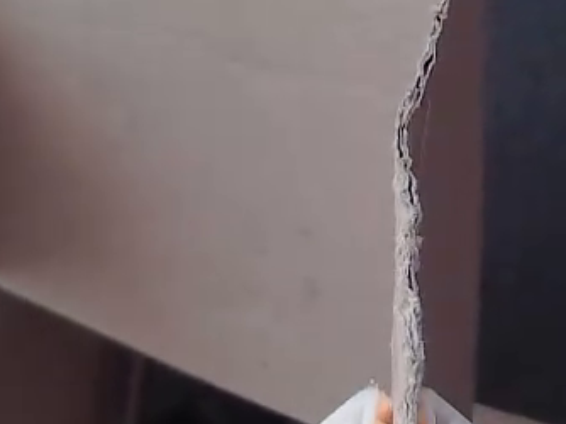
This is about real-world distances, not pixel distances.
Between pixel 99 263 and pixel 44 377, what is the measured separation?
0.09 metres

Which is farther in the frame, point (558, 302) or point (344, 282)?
point (558, 302)

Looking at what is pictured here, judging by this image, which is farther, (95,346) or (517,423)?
(95,346)

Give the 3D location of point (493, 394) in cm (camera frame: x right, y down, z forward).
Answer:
(6.5, 5.6, 27.9)

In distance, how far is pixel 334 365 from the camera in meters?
0.21

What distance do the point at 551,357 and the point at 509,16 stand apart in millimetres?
111

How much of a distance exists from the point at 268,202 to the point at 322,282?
2.1 centimetres

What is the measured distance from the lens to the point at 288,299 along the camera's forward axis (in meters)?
0.21

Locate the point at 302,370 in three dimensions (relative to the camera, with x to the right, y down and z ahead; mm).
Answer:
(4, 37, 216)

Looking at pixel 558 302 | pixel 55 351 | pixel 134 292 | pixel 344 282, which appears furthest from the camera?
pixel 55 351

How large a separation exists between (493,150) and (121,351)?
15.7cm

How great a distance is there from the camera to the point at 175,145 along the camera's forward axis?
0.20m

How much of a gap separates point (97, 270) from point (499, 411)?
128mm

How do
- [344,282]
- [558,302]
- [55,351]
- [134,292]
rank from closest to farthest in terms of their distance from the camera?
[344,282] < [134,292] < [558,302] < [55,351]

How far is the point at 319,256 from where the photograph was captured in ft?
0.65

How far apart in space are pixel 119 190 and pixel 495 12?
14.4 cm

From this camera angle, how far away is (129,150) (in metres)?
0.21

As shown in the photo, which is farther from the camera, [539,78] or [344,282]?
[539,78]

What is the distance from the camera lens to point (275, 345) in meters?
0.22

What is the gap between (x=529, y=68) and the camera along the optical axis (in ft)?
0.94

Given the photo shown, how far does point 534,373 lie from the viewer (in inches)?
10.76

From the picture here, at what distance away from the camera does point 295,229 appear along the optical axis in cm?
19.8

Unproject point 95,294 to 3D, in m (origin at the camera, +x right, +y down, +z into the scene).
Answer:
(-0.051, 0.022, 0.248)
